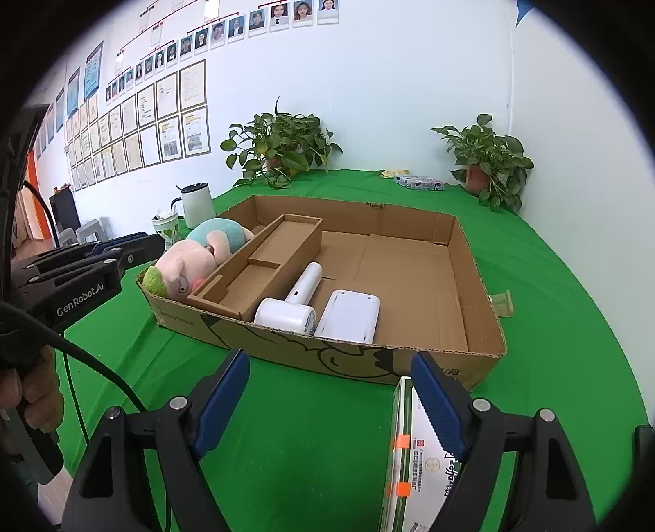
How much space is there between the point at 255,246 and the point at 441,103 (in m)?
1.090

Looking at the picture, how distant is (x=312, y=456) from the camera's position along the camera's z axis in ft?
0.606

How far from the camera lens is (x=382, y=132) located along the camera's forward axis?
101.4 cm

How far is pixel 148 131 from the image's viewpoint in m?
1.201

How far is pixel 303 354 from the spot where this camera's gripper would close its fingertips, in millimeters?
114

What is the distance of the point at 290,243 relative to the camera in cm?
39.0

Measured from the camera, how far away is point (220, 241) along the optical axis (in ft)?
1.053

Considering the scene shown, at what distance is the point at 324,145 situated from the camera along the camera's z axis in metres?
1.017

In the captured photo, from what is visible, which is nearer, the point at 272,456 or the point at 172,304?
the point at 272,456

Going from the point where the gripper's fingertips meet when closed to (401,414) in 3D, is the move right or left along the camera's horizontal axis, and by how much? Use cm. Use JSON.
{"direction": "right", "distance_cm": 5.8}

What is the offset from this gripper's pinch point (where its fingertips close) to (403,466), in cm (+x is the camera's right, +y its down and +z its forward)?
(5.4, 10.2, 1.8)

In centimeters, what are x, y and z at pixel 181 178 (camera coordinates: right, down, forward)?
(-101.2, -71.0, 138.1)

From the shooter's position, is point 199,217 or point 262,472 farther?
point 199,217

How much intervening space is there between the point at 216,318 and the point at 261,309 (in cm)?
4.9

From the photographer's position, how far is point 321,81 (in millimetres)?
913

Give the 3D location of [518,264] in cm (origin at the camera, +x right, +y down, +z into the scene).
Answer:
(43.1, -4.1, 46.2)

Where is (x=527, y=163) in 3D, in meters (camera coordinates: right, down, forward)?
(0.744, -0.452, 0.656)

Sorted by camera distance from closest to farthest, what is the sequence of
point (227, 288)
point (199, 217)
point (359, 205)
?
point (227, 288), point (359, 205), point (199, 217)

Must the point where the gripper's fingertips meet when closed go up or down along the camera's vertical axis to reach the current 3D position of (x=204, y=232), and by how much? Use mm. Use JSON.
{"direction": "up", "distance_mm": 110}

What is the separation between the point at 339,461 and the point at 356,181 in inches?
37.58

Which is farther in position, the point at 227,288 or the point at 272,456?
the point at 227,288

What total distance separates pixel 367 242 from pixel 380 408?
33.6 cm

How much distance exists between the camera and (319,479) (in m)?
0.166

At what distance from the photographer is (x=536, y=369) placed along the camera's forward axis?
240 millimetres

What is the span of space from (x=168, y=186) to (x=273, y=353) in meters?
1.802

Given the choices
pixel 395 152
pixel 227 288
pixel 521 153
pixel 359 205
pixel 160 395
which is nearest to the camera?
pixel 160 395

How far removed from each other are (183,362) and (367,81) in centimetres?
124.3
